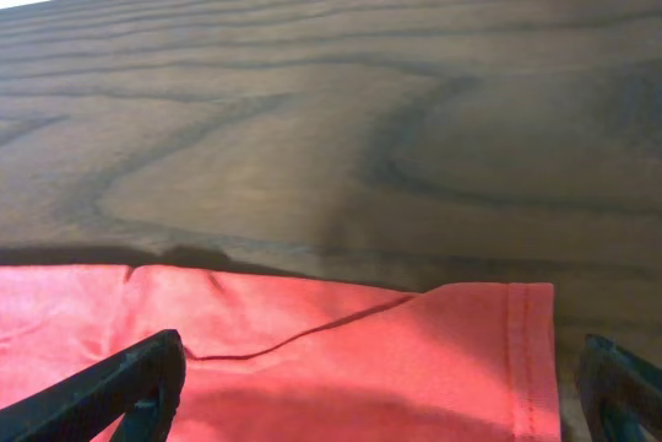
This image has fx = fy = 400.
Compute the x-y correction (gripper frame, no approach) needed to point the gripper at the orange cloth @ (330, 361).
Left: 0.017 meters; down: 0.032 meters.

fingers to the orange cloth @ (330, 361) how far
Roughly 0.050 meters.

